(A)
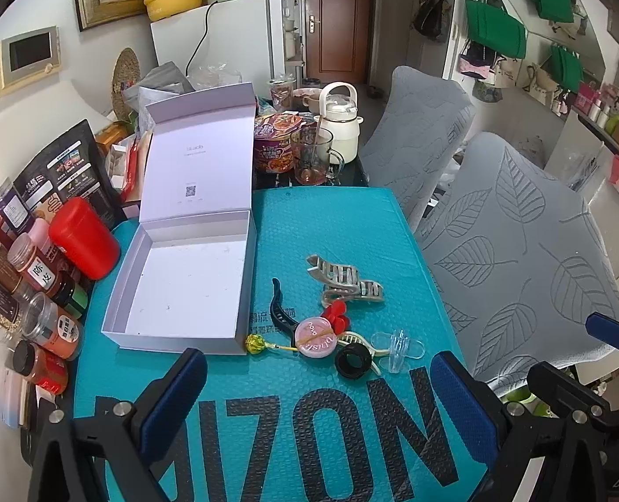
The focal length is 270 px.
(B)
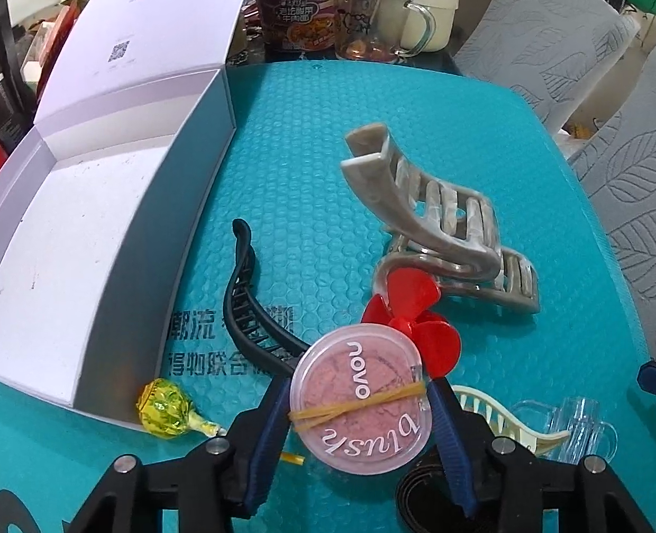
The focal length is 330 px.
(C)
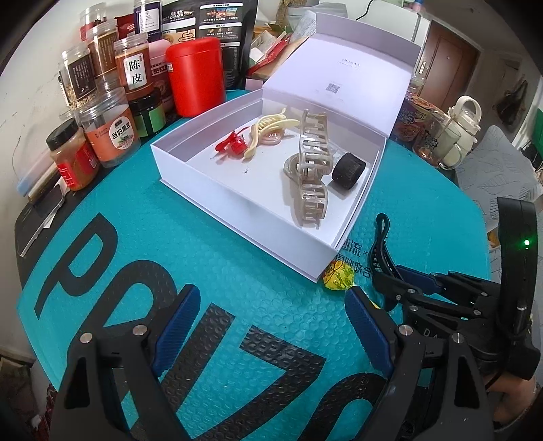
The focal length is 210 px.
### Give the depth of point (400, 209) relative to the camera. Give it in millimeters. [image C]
Roughly 246 mm.

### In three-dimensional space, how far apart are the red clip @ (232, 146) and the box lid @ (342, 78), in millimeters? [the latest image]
Roughly 222 mm.

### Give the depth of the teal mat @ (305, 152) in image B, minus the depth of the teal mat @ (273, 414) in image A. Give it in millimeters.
-72 mm.

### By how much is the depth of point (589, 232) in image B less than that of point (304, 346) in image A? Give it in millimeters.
136 mm.

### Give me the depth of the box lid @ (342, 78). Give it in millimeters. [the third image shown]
Roughly 265 mm.

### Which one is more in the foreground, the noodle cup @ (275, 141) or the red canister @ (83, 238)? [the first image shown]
The red canister.

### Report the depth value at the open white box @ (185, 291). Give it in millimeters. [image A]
Roughly 401 mm.

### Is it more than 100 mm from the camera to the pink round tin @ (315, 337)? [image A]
Yes.

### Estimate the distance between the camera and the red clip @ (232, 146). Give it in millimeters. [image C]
Roughly 255 mm.

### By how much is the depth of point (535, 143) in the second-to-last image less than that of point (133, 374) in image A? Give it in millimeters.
90 mm.

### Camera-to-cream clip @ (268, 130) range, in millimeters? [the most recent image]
Roughly 279 mm.

